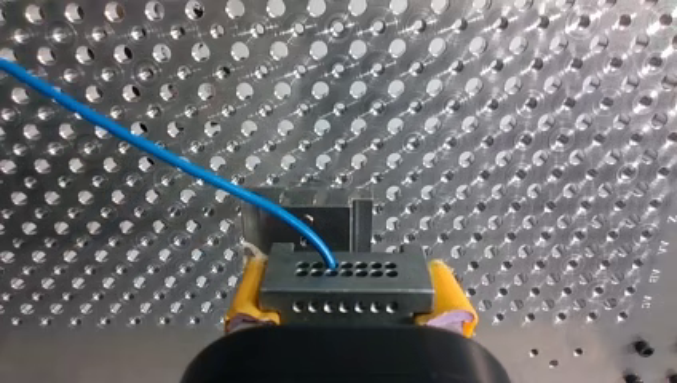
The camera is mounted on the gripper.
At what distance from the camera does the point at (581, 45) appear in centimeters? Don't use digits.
twenty-three centimetres
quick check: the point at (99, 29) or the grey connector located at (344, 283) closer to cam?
the grey connector located at (344, 283)
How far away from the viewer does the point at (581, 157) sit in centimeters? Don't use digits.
twenty-six centimetres
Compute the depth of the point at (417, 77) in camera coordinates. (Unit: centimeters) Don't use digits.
twenty-four centimetres
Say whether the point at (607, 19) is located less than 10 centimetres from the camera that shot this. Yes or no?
no
